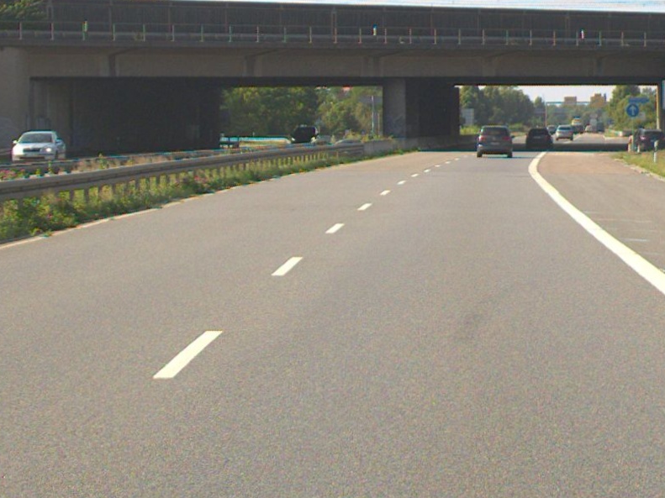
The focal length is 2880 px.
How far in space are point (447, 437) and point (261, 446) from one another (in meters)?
0.94

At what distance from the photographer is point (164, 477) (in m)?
12.4

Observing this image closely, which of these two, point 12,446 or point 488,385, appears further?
point 488,385

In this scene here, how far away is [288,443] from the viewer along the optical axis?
13.7 metres

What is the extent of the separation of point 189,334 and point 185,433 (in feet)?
21.6

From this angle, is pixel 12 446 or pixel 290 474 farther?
pixel 12 446

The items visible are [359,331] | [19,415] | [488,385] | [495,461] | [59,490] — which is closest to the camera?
[59,490]

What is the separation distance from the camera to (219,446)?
44.6 feet

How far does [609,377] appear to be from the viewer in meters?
17.3

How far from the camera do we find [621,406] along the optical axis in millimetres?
15544

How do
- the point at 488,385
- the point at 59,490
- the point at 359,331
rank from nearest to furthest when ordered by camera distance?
the point at 59,490, the point at 488,385, the point at 359,331

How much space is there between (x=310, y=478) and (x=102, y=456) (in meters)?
1.16

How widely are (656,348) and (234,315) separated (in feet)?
14.6

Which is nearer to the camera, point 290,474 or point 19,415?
point 290,474

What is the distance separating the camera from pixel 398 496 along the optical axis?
11.8 metres

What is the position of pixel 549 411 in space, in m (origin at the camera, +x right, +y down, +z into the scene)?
(1.15, 0.85, 15.24)

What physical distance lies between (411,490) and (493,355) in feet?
22.6

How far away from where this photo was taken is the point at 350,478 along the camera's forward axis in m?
12.3

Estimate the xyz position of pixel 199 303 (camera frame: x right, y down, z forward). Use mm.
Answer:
(-1091, 443, 23761)

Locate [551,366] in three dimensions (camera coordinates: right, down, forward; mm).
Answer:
(1372, 736, 18060)

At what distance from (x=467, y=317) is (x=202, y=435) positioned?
8.73 metres

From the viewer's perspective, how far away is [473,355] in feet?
61.8

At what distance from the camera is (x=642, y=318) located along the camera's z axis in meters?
22.6
